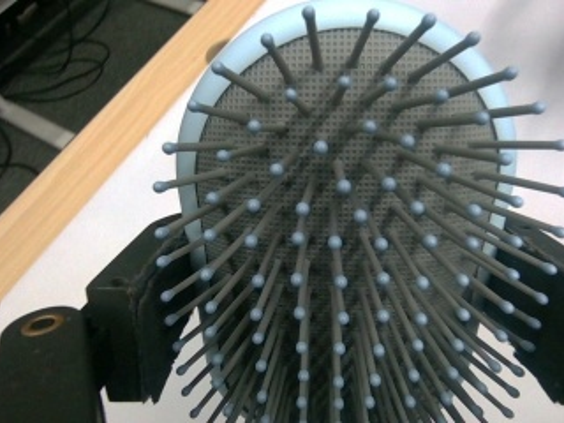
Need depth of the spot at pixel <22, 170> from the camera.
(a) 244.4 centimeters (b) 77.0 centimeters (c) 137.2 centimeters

(c)

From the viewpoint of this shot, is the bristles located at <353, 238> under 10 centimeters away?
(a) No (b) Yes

(b)

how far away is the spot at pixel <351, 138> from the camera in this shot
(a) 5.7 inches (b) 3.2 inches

(b)

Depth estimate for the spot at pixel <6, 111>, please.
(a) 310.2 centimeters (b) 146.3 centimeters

(b)

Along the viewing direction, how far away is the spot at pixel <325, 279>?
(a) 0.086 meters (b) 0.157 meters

(a)

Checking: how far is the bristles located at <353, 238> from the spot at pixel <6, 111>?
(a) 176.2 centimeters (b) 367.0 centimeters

(a)

